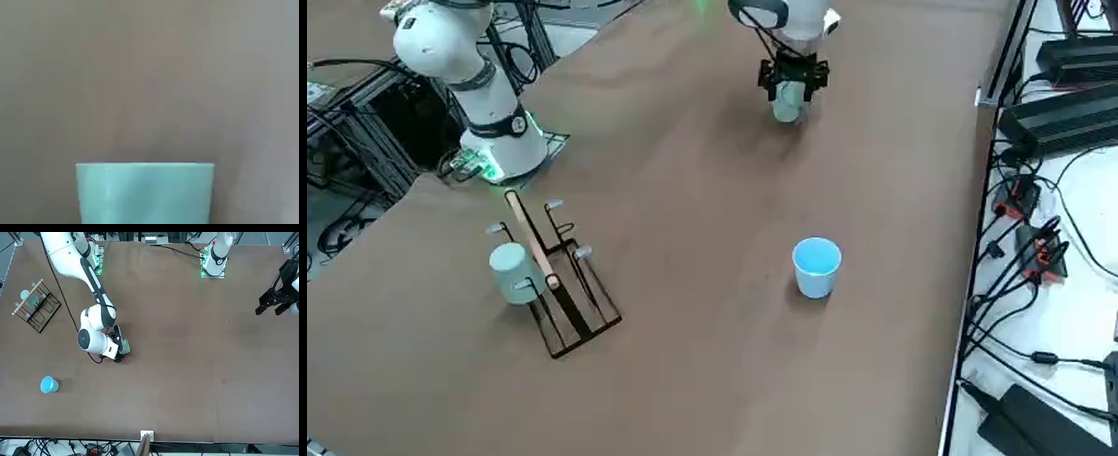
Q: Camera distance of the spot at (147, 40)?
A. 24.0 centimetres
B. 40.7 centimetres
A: A.
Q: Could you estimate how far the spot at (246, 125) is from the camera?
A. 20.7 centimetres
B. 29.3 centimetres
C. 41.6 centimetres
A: A.
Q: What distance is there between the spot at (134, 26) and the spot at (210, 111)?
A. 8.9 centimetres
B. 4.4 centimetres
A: A.
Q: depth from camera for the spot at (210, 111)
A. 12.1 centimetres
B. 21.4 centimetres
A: B.
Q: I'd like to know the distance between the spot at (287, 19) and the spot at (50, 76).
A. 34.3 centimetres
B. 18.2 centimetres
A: B.
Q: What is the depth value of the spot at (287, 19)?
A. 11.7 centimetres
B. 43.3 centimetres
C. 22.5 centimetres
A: C.
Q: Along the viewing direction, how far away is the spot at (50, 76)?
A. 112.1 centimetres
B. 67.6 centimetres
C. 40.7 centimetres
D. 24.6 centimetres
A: D.
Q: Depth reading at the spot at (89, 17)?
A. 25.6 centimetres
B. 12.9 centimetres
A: A.
